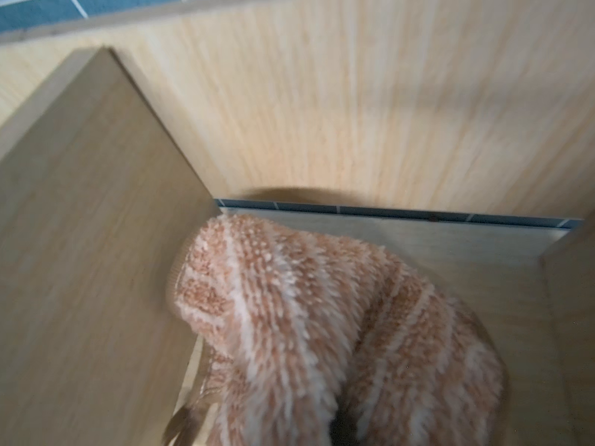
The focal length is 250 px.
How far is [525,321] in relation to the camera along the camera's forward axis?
0.120 meters

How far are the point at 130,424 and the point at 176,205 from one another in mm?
84

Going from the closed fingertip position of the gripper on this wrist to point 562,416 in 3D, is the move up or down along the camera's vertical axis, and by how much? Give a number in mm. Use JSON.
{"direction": "down", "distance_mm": 21}

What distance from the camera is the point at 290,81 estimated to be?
78 millimetres

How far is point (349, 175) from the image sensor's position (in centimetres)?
10.8

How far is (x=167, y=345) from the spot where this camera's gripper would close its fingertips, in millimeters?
66

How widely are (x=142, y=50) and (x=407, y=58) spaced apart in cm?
7.8

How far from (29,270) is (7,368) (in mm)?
23

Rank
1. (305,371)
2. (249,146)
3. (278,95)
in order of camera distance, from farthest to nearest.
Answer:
(249,146), (278,95), (305,371)

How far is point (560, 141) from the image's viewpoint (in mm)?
80

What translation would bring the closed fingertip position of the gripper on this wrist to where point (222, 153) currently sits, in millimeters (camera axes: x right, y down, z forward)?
(-36, -81, 16)

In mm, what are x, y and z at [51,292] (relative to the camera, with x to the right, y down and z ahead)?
(-70, 18, 69)

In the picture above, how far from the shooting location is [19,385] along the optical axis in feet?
0.204

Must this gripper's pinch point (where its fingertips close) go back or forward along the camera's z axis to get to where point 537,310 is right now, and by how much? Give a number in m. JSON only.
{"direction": "forward", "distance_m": 0.028}

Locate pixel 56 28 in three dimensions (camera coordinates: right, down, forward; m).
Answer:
(-0.080, -0.060, 0.082)

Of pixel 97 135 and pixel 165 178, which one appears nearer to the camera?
pixel 97 135

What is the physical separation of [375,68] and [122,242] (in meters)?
0.099

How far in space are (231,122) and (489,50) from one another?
79 millimetres

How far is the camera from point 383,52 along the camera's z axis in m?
0.067

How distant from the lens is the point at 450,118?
80mm

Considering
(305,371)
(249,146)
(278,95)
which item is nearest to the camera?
(305,371)

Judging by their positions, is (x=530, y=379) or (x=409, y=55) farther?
(x=530, y=379)

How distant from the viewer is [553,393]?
0.107 meters

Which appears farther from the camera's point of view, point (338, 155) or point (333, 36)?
point (338, 155)

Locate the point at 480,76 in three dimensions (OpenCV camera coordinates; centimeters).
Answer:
(4.8, -3.6, 6.8)

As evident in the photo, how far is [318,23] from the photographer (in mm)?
64

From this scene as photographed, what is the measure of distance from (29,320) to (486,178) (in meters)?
0.153
